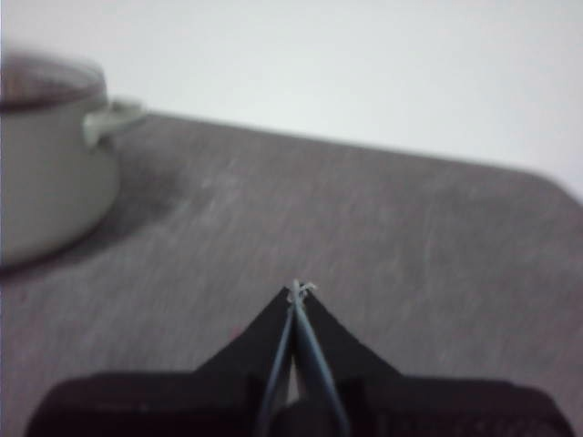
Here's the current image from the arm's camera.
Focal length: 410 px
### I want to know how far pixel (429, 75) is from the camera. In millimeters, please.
Roughly 687 millimeters.

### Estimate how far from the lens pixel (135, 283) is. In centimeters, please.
It's 33.6 centimeters away.

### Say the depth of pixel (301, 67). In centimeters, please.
Depth: 70.1 centimeters.

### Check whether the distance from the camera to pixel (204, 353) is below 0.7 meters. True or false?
True.

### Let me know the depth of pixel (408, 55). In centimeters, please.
Roughly 67.5 centimeters from the viewpoint.

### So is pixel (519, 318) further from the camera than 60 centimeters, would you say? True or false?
False.

